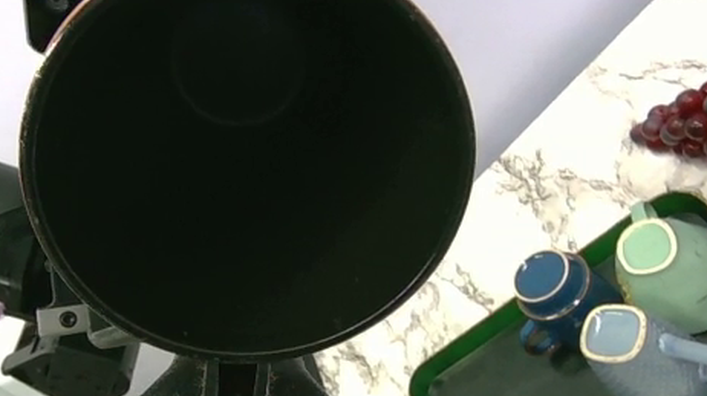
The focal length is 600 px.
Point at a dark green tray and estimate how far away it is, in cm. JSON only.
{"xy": [487, 393], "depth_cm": 56.8}
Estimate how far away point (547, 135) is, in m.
0.677
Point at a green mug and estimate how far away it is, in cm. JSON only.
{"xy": [677, 269], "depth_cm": 42.7}
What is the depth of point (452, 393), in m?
0.602
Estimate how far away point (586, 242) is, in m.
0.567
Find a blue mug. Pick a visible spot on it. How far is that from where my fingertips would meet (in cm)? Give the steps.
Where the fingertips would meet: at (247, 330), depth ≈ 14.9 cm
Blue mug: at (559, 289), depth ≈ 46.6 cm
Ahead = object depth - fingertip depth = 46.6 - 14.9 = 31.7 cm
Right of the fingertips ≈ 23.0 cm
Down from the fingertips ≈ 1.1 cm
Distance = √(ahead² + right² + down²) = √(31.7² + 23.0² + 1.1²) = 39.2 cm
